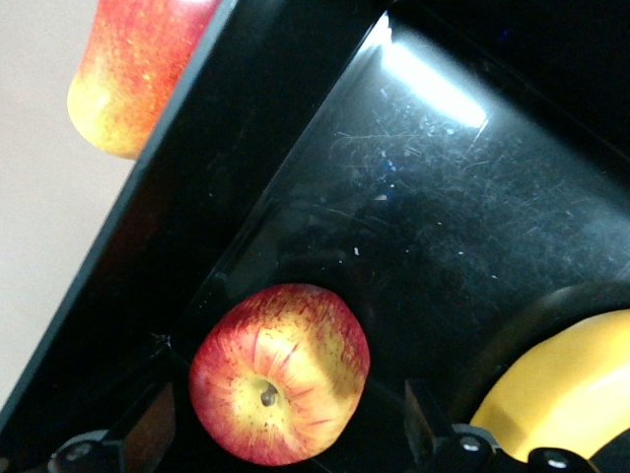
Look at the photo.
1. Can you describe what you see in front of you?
I see a shiny black tray with a red and yellow apple and a smooth yellow object inside it. Another red and yellow fruit sits outside the tray on a pale surface. The tips of my gripper are visible along the bottom of the view.
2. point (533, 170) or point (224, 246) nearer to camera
Point (533, 170).
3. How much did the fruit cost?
I can't tell its price from a photo.
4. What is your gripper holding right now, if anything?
My gripper doesn't appear to be holding anything.
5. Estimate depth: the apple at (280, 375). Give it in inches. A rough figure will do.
About 6 in.
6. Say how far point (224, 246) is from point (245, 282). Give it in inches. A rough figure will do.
About 1 in.
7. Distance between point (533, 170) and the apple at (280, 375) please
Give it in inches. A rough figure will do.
About 5 in.
